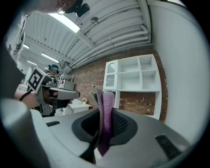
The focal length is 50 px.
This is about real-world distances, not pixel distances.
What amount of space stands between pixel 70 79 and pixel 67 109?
224.7cm

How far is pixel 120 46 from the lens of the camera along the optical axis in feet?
4.155

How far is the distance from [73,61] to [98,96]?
3600mm

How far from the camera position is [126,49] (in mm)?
1325

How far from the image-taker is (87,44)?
147.3 centimetres

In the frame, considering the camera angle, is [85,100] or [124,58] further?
[85,100]

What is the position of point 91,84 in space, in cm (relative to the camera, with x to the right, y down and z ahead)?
(-50.2, 4.0, 175.1)

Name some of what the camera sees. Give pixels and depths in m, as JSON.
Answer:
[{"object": "cloth", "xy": [107, 98], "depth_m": 0.097}]

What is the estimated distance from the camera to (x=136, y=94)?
93.1cm

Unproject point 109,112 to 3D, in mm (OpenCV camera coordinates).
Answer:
(9, 58, 88)

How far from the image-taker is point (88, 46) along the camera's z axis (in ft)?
5.073

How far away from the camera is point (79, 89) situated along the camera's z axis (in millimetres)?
2139

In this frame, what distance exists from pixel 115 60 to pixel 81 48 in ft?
6.107

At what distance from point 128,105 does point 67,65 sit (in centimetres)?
405.5

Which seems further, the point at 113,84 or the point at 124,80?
the point at 124,80

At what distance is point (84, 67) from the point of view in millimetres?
2365

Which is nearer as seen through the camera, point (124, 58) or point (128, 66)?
point (128, 66)

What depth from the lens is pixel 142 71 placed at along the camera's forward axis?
70.3 cm
